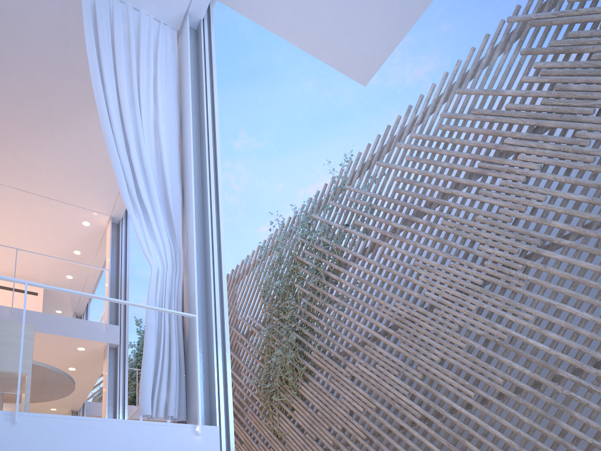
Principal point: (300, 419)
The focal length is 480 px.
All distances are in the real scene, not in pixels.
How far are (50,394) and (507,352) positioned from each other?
260 cm

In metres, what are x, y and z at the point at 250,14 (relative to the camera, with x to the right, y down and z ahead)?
(-0.30, -2.41, 2.88)

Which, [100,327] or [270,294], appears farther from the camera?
[270,294]

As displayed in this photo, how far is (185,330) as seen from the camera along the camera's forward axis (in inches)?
88.8

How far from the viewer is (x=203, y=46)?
8.69 feet

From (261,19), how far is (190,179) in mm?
1384

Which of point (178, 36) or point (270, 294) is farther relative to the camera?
point (270, 294)

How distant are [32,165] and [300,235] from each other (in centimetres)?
231

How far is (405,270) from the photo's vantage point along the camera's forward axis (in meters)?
3.68

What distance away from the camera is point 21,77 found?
2.91 meters

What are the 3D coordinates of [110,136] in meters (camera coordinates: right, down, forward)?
(-0.90, -1.34, 2.28)

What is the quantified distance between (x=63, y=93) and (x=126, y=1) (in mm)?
745

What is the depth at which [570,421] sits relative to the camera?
263 centimetres

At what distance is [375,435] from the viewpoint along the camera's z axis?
3.73m

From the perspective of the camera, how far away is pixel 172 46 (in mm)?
2663

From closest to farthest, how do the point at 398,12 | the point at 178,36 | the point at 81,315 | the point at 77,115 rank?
the point at 178,36
the point at 398,12
the point at 77,115
the point at 81,315

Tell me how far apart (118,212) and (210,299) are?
247 centimetres

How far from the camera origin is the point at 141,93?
8.06 feet

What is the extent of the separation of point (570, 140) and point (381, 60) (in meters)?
1.37

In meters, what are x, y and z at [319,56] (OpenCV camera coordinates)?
(0.12, -2.37, 3.16)

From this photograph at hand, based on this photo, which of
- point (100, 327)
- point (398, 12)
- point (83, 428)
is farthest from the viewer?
point (100, 327)

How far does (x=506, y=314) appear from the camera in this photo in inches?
115

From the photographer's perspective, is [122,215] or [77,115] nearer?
[77,115]
